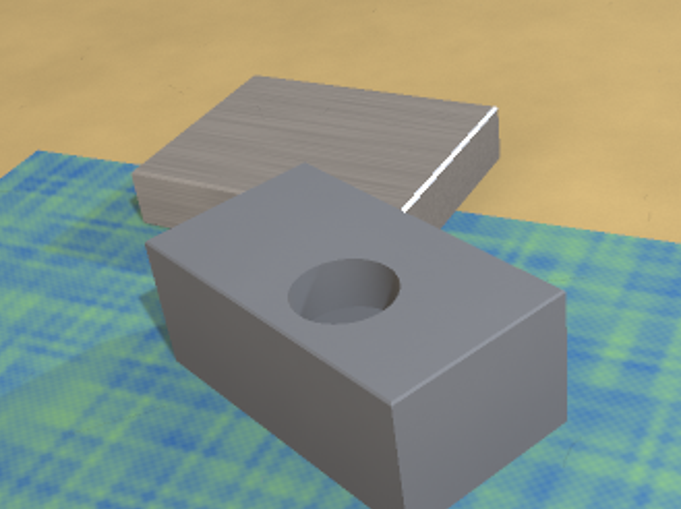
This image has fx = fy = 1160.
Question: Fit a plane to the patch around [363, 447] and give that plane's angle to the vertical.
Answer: Approx. 0°.

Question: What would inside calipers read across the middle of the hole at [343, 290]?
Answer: Approx. 0.022 m.

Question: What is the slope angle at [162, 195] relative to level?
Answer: Approx. 90°.

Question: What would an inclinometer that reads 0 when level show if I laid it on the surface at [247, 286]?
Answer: Approx. 0°.

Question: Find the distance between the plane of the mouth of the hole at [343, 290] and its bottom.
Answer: Approx. 0.012 m.

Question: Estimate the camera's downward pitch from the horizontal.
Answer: Approx. 33°.

